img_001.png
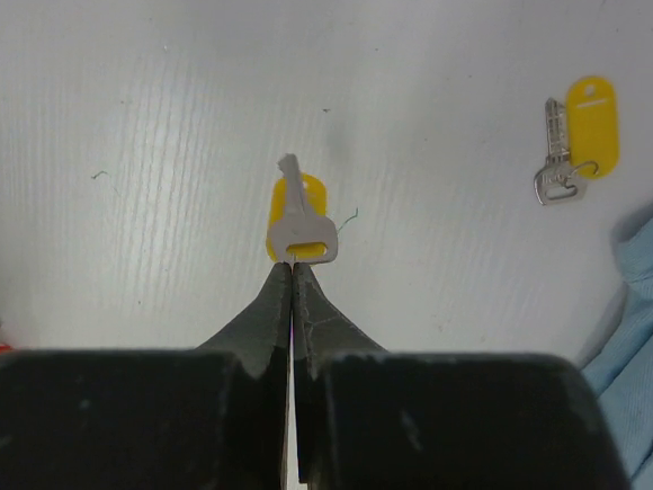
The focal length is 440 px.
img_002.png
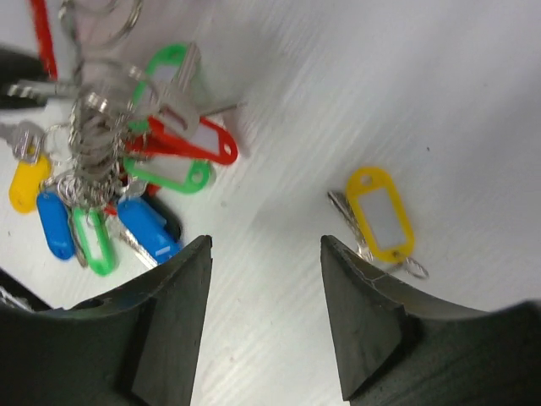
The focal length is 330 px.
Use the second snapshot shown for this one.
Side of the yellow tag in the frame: left.
